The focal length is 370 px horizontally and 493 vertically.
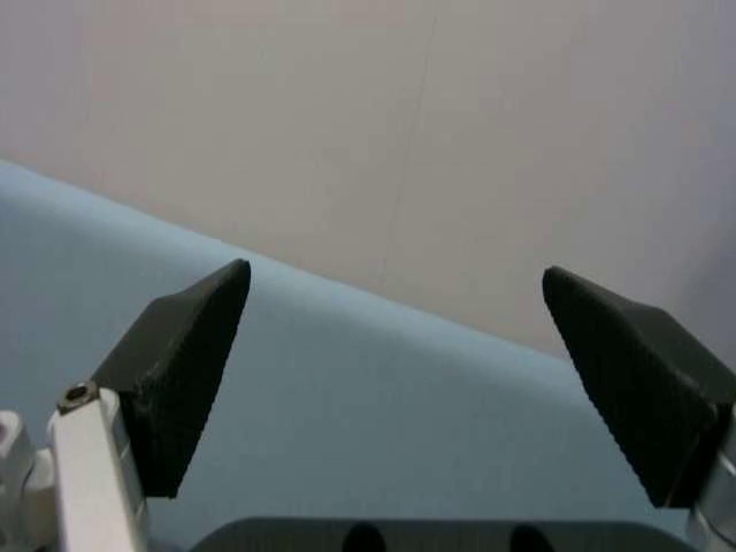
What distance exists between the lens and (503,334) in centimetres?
73.2

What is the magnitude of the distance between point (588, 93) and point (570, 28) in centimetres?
9.6

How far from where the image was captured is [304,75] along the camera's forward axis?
68.7 cm

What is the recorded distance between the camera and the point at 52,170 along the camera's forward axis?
0.690 m

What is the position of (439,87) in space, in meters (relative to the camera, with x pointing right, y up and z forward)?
(0.139, 0.265, 0.691)

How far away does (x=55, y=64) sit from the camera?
0.677 meters

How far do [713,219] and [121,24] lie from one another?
114.6cm

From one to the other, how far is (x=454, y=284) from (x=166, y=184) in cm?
56.4

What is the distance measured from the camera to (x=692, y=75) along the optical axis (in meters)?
0.696

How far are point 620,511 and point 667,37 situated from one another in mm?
659

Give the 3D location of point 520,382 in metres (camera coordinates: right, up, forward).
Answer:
(0.279, -0.140, 0.667)

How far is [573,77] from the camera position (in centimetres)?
69.5

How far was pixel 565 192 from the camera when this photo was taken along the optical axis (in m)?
0.708

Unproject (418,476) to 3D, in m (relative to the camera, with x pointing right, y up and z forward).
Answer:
(0.094, -0.263, 0.658)

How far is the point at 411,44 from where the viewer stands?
684mm

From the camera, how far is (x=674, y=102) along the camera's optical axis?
27.51 inches

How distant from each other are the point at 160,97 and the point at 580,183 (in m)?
0.796

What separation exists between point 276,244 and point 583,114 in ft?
2.000
